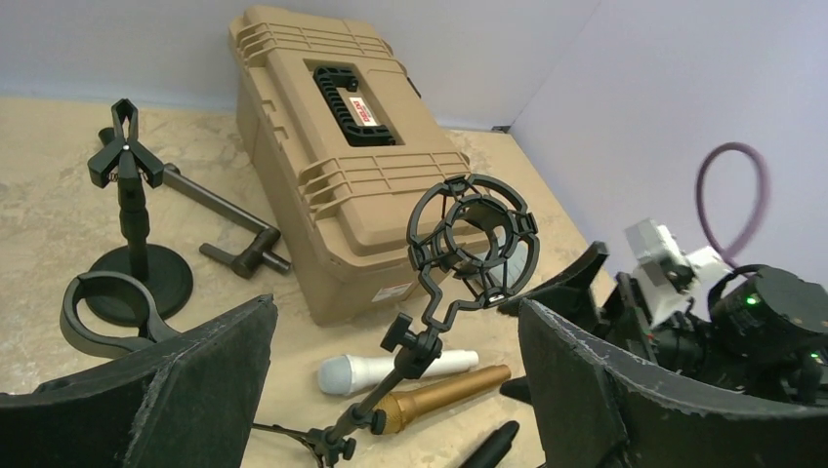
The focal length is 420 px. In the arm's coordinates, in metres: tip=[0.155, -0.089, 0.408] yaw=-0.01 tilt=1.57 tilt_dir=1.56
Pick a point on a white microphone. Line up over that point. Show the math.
White microphone: pixel (349, 372)
Going straight down, the gripper lands: below the image
Error right in the image ≈ 0.066 m
Error up in the image ≈ 0.130 m
Image right, in the arm's axes = (cos(yaw), sin(yaw)) = (cos(-0.01), sin(-0.01)) = (1.000, -0.010)
Image up, in the arm's axes = (-sin(yaw), cos(yaw)) = (0.010, 1.000)
Move = error right × image right + error up × image up = 0.066 × (1.000, -0.010) + 0.130 × (0.010, 1.000) = (0.067, 0.129) m
Goal = tip + move = (0.155, -0.089) + (0.067, 0.129) = (0.222, 0.040) m
Distance to move = √(0.067² + 0.129²) = 0.145 m
Lined up before the move (within 0.02 m)? 0.145 ≥ 0.02, so no
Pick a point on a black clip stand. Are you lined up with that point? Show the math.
Black clip stand: pixel (125, 161)
Going straight down, the gripper lands: below the image
Error right in the image ≈ -0.180 m
Error up in the image ≈ 0.191 m
Image right, in the arm's axes = (cos(yaw), sin(yaw)) = (cos(-0.01), sin(-0.01)) = (1.000, -0.010)
Image up, in the arm's axes = (-sin(yaw), cos(yaw)) = (0.010, 1.000)
Move = error right × image right + error up × image up = -0.180 × (1.000, -0.010) + 0.191 × (0.010, 1.000) = (-0.178, 0.193) m
Goal = tip + move = (0.155, -0.089) + (-0.178, 0.193) = (-0.023, 0.104) m
Distance to move = √((-0.178)² + 0.193²) = 0.263 m
Lined up (within 0.02 m)? 0.263 ≥ 0.02, so no
